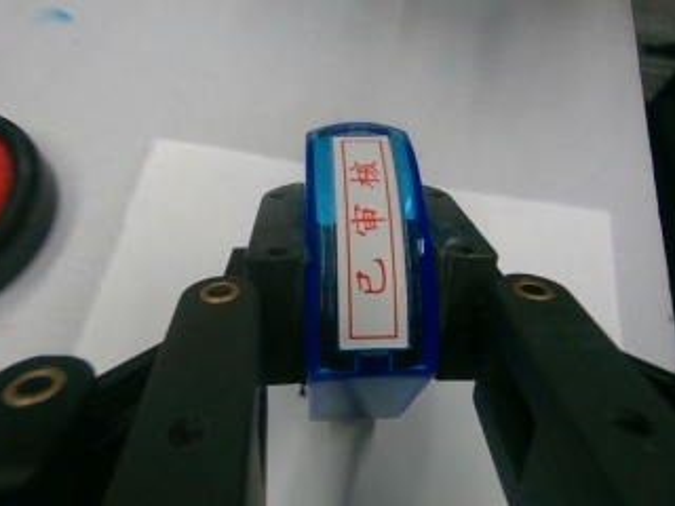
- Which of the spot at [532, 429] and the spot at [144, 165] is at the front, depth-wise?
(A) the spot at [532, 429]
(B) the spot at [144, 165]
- A
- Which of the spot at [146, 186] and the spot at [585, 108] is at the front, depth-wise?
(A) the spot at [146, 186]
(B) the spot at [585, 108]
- A
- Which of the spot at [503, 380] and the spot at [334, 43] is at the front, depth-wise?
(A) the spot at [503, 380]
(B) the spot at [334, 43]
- A
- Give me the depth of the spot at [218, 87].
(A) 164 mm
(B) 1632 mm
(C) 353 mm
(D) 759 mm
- A
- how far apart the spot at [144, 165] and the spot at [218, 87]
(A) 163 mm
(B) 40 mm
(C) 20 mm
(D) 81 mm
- B
